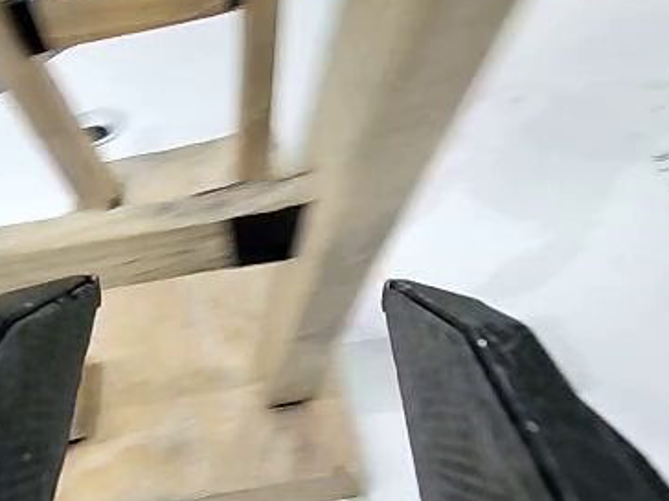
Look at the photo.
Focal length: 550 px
<question>what depth is point (13, 377) at
No need to be exact. Tell me briefly.</question>
<answer>About 7 cm.</answer>
<question>From where this photo was taken, how far away is point (138, 481)? No need to be exact. Tell me briefly.</question>
<answer>Point (138, 481) sits about 20 cm away.</answer>
<question>What's the distance from my viewpoint to point (214, 481)? No need to be exact. Tell me briefly.</question>
<answer>The camera is 20 cm from point (214, 481).</answer>
<question>Does point (113, 228) lie farther from the camera than point (208, 378)? Answer yes or no.</question>
<answer>no</answer>
<question>Which one's further back, point (238, 351) or point (423, 446)? Tell me briefly.</question>
<answer>My answer is point (238, 351).</answer>
